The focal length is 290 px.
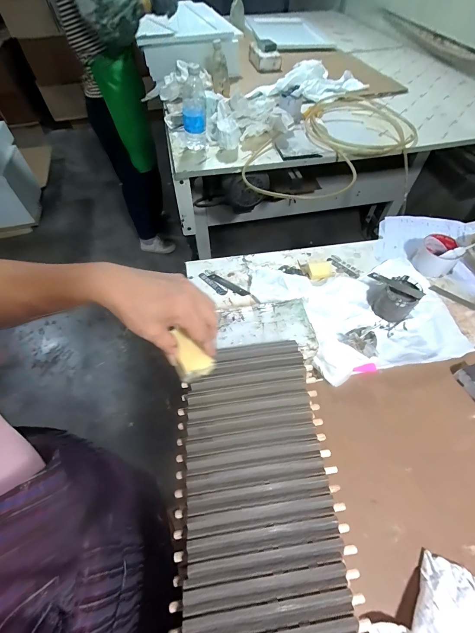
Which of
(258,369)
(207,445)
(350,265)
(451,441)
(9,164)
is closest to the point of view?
(207,445)

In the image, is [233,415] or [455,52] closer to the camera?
[233,415]

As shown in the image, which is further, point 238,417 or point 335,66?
point 335,66

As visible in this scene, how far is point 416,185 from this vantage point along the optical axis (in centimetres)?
171.7

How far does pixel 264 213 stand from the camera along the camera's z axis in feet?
5.22

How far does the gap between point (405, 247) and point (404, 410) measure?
425 millimetres

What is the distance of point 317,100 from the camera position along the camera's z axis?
112.2cm

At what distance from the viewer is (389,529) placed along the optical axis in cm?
37.0

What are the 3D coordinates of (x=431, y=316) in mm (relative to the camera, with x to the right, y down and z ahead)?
(392, 0, 579)

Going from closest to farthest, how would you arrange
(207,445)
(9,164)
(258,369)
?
(207,445) < (258,369) < (9,164)

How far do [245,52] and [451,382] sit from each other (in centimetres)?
200.8

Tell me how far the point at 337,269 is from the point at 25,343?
172.9cm

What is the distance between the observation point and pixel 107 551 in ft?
1.00

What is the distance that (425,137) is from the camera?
1.00m

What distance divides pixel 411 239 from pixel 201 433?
0.69 m

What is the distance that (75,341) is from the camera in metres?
1.70

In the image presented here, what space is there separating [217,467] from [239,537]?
67 millimetres

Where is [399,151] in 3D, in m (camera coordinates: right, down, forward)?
(0.542, -0.554, 0.958)

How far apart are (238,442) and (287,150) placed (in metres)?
0.91

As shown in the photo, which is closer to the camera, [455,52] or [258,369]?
[258,369]

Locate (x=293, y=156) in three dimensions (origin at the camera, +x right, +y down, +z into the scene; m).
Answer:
(0.179, -0.512, 0.915)

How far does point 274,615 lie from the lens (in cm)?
25.5

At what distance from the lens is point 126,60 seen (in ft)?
3.75
